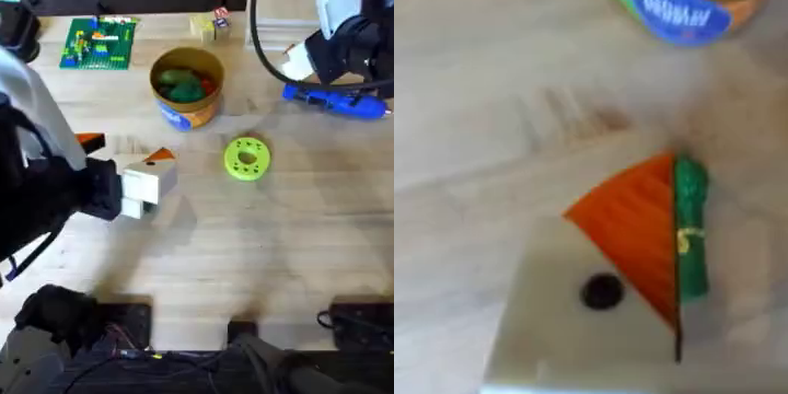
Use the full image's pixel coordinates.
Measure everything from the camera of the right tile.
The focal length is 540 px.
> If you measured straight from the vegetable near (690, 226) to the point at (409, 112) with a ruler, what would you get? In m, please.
0.212 m
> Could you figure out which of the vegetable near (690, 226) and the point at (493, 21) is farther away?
the point at (493, 21)
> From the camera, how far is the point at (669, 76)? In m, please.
0.419 m
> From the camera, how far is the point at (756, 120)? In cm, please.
40.8 cm
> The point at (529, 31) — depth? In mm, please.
429 mm
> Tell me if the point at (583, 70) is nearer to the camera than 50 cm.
yes
